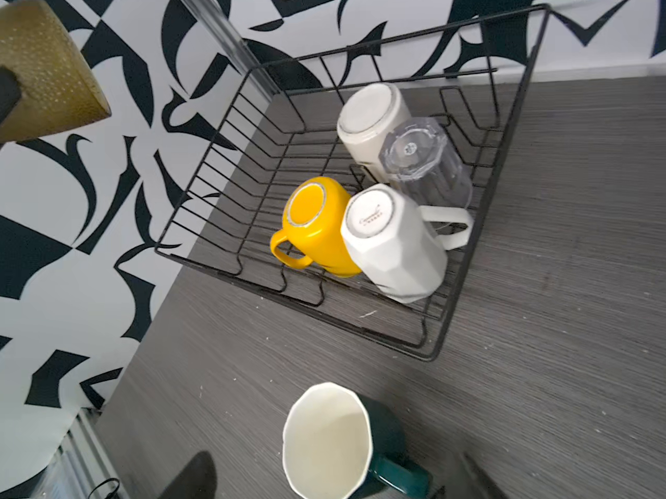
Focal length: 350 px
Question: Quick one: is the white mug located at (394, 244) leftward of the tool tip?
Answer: Nope

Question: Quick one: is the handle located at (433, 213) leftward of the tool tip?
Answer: Nope

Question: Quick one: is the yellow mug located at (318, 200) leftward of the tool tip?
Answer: Yep

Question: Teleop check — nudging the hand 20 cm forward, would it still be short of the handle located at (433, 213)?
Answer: Yep

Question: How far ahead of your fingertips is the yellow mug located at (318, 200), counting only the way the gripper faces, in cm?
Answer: 28.7 cm ahead.

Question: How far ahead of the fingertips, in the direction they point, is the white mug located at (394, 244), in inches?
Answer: 8.1 in more.

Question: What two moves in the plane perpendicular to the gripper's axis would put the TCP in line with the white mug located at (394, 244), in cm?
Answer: Move the gripper 4.6 cm to the right and 2.6 cm down.

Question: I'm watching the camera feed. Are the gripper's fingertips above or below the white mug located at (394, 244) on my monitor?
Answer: In the image, the gripper's fingertips are below the white mug located at (394, 244).

